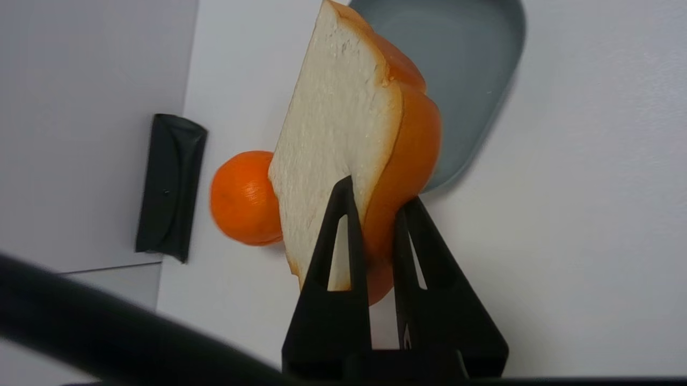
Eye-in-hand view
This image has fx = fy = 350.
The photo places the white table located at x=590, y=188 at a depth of 17.4cm.
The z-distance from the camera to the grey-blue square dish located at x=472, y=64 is 21.2cm.
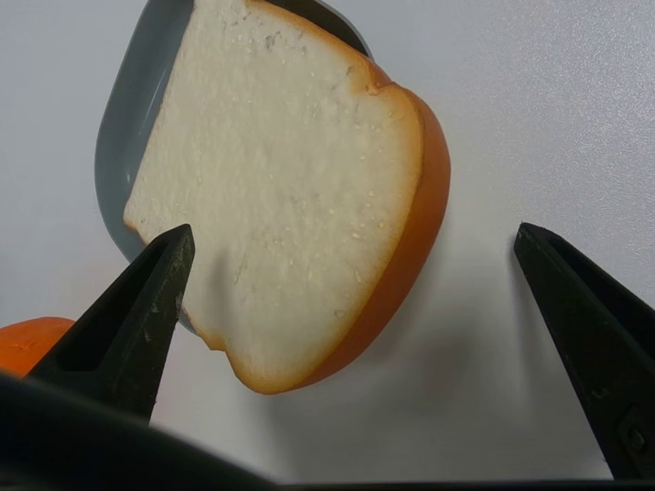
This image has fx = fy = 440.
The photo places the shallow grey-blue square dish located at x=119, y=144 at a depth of 20.5cm.
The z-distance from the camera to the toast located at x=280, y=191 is 13.1cm.
